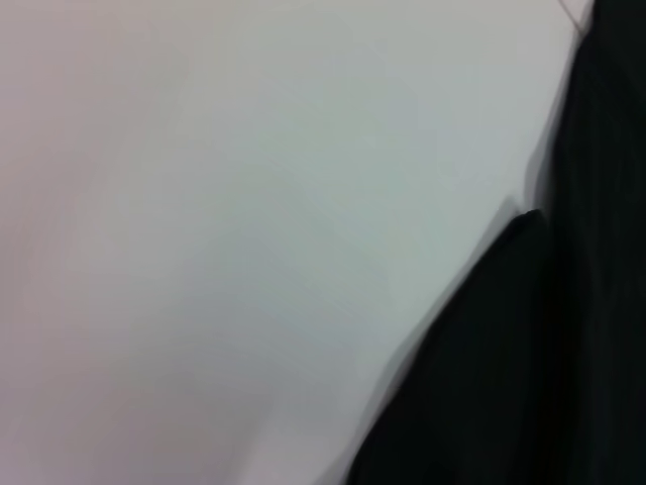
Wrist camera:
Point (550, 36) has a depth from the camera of 33.1 centimeters.
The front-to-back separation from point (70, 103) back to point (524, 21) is 15.9 centimeters.
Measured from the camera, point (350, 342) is 20.1 centimeters away.
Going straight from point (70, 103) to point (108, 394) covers 7.3 centimeters.
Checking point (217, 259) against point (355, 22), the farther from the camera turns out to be point (355, 22).
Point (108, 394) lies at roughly 14.9 centimeters from the camera.
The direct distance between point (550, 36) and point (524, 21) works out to 2.4 centimeters.
